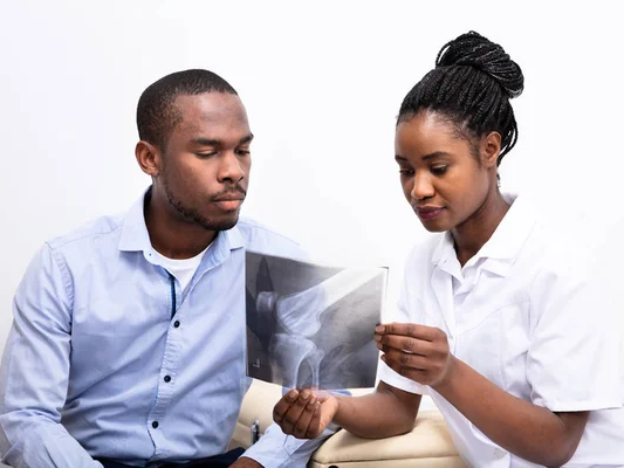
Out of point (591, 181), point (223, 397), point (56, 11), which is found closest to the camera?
point (223, 397)

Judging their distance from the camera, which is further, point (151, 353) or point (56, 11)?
point (56, 11)

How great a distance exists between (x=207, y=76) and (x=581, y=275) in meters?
0.81

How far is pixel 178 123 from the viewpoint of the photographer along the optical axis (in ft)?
5.57

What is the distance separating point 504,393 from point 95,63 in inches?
54.4

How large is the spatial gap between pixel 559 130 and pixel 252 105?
3.06 ft

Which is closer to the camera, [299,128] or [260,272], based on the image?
[260,272]

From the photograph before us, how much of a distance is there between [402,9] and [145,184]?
90 centimetres

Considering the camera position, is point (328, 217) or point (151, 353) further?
point (328, 217)

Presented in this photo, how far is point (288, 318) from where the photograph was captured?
1533mm

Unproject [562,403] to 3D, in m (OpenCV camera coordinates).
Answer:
(0.41, 0.28, 1.44)

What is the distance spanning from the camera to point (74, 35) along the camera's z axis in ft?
7.30

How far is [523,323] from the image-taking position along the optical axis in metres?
1.50

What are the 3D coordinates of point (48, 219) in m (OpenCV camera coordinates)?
(-0.67, -0.04, 2.25)

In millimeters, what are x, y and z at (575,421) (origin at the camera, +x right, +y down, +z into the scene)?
(442, 315, 1462)

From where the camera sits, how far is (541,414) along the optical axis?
1.44m

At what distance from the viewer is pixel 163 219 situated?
1.76 m

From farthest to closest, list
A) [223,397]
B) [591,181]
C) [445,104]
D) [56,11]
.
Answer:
[591,181]
[56,11]
[223,397]
[445,104]

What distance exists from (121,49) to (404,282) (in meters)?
1.04

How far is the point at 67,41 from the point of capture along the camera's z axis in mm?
2220

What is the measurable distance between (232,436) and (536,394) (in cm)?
78

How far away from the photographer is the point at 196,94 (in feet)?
5.60

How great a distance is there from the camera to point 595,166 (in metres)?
2.65
